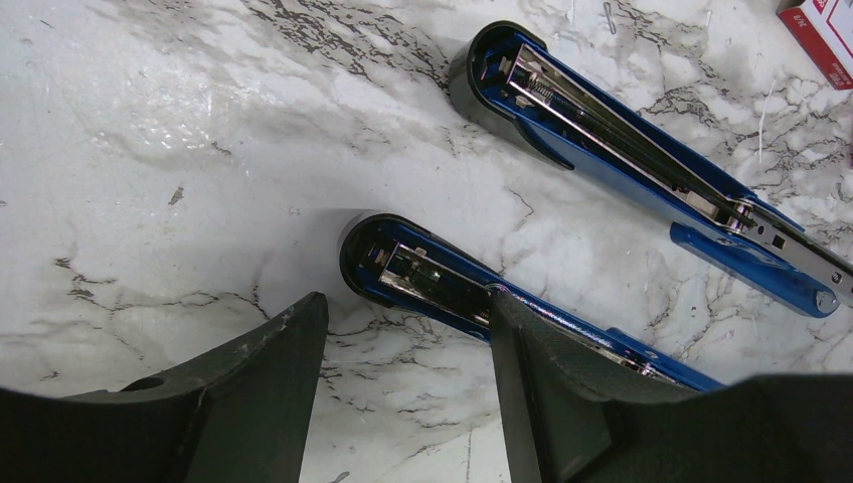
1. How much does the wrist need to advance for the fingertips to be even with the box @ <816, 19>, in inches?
5.1 in
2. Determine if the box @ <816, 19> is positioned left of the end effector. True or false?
false
